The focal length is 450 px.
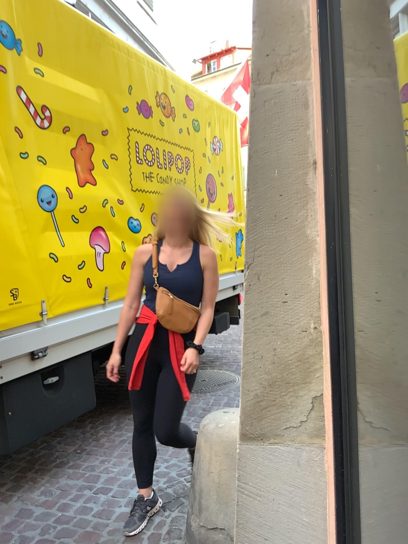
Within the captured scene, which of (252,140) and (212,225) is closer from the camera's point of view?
(252,140)

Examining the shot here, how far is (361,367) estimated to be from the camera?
1.07 meters

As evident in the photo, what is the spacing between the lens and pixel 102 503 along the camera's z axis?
7.50ft

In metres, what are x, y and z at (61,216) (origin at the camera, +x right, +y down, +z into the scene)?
(-0.81, -0.31, 2.58)

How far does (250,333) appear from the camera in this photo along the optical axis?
1149 mm

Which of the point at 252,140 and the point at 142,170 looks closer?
the point at 252,140

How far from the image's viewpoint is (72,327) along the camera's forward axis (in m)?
2.65

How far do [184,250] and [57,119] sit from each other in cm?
116

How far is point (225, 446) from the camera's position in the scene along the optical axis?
182cm

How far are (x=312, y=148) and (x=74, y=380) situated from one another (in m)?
2.12

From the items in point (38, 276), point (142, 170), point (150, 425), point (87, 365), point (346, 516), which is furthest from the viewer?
point (142, 170)

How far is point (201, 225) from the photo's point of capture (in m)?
2.16

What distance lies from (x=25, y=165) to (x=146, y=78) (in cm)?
153

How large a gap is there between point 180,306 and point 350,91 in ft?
3.99

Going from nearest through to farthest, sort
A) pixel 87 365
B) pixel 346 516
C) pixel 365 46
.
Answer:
pixel 346 516
pixel 365 46
pixel 87 365

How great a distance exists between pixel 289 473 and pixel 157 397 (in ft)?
3.53

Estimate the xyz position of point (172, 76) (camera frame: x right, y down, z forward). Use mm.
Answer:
(-280, -1661, 3887)

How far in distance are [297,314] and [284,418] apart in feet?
0.86

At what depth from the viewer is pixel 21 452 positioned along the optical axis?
113 inches

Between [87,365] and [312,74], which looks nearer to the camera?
[312,74]

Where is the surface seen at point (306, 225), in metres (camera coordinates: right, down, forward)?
(0.26, -0.11, 1.14)

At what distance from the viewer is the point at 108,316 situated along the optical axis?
302cm

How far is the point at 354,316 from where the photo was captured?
1.06 meters
